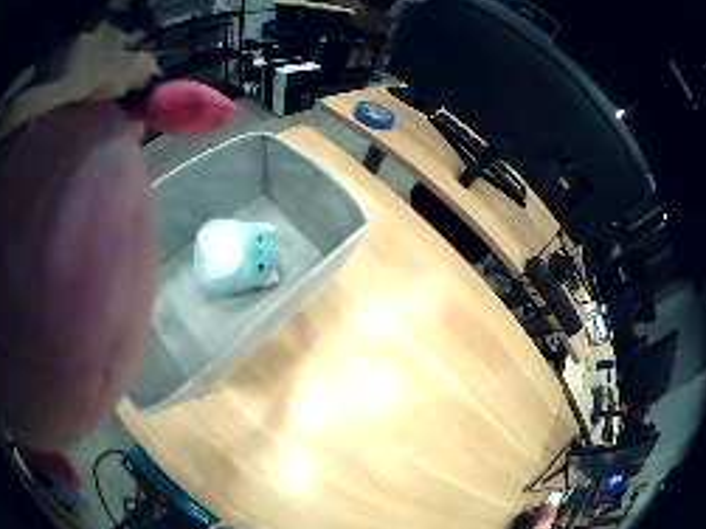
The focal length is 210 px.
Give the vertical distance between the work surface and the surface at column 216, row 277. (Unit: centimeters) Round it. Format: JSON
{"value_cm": 9}
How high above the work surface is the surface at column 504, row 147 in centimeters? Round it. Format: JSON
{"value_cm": 21}
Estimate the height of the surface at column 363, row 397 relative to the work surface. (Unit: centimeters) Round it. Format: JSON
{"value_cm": 0}
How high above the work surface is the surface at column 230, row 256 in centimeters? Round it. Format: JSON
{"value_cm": 10}
